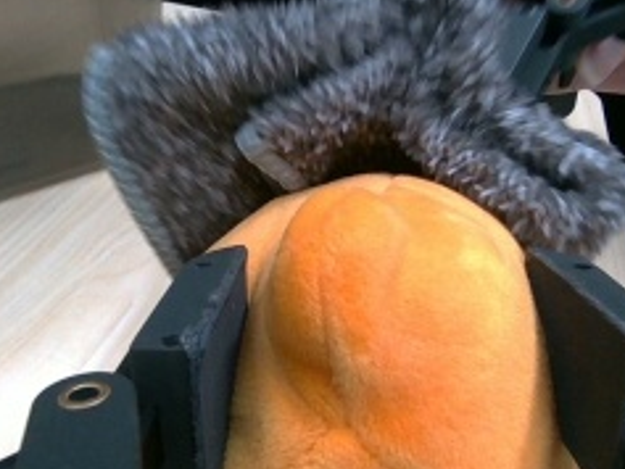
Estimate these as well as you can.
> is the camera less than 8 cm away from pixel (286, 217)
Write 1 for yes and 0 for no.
0
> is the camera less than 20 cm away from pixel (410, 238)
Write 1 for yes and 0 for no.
1
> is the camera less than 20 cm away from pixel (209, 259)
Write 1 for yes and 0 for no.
1
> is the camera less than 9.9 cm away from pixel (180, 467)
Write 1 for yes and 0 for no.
1
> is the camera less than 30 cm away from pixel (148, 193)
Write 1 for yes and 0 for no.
1
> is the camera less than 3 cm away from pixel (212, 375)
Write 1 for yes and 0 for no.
0
